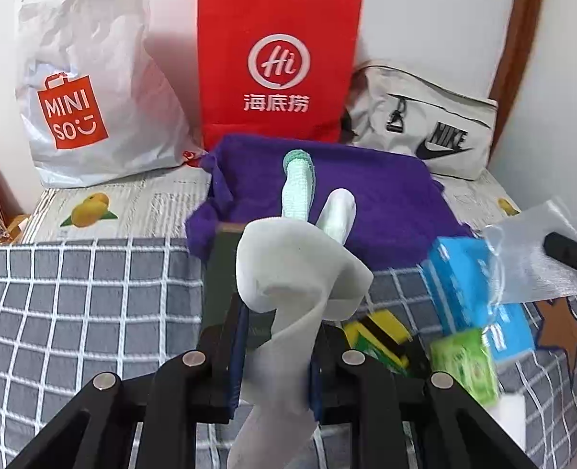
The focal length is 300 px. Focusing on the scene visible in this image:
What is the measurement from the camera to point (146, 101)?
30.9cm

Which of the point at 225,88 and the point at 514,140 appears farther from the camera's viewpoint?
the point at 514,140

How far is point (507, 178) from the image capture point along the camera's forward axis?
640 mm

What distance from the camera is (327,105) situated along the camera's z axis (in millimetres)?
424

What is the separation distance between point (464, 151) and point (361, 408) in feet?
1.85

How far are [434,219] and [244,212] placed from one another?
0.874 ft

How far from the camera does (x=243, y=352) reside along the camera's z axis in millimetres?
86

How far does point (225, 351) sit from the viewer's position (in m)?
0.08

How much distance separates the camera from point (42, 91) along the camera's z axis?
226 mm

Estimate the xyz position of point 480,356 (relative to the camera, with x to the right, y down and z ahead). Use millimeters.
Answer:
(163, 102, 194)

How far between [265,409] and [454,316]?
255mm

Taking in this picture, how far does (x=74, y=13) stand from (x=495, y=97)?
2.909 feet

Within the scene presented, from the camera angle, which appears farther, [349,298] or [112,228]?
[112,228]

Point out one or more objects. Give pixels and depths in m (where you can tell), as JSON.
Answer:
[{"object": "red paper bag", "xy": [276, 62], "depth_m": 0.362}, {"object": "bed", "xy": [75, 306], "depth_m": 0.238}, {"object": "white plastic bag", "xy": [94, 76], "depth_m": 0.240}, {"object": "pale grey sock", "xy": [290, 278]}]

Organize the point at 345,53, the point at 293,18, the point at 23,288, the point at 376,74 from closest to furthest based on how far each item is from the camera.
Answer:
the point at 23,288 → the point at 293,18 → the point at 345,53 → the point at 376,74

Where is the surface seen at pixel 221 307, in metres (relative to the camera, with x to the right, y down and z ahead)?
(-0.049, 0.055, 0.210)

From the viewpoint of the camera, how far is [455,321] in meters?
0.26

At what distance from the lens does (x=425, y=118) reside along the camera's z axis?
44.2 centimetres
